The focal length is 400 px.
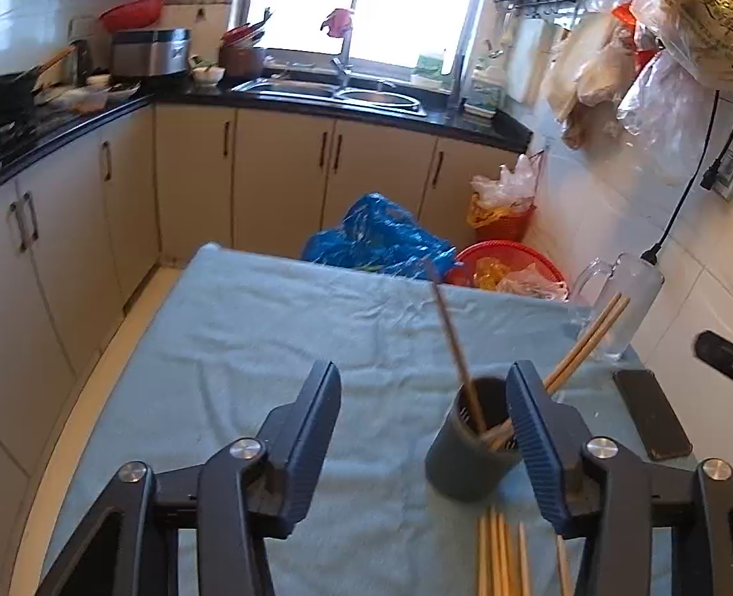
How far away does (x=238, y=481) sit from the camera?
0.076 meters

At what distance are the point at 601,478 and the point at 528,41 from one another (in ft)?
5.602

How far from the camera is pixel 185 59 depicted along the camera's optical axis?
1.319m

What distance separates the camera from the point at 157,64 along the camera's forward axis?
3.820 feet

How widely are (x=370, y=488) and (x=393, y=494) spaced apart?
21 mm

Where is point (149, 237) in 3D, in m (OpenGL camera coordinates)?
(-0.928, 0.235, -1.521)

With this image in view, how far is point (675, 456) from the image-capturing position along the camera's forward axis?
379mm

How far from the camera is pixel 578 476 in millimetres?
72

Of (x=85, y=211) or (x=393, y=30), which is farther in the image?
(x=393, y=30)

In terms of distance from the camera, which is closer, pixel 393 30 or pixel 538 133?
pixel 538 133

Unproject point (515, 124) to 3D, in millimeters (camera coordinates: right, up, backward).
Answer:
(592, 707, -1451)

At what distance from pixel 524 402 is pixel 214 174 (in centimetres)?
156.0

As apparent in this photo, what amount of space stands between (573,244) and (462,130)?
2.021 ft

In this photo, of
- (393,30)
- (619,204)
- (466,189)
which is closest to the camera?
(619,204)

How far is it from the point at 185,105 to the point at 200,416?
4.320 ft

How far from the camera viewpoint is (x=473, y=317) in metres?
0.573

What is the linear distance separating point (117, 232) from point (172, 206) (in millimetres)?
332

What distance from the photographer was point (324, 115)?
130.6 cm

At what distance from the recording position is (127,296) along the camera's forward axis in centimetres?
140.8

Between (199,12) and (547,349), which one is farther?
(199,12)

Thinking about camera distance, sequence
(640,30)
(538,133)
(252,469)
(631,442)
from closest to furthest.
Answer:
(252,469) < (631,442) < (640,30) < (538,133)

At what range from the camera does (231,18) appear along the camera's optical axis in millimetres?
1511

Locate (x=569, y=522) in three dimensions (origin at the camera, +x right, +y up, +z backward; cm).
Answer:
(3.9, -4.7, -6.5)
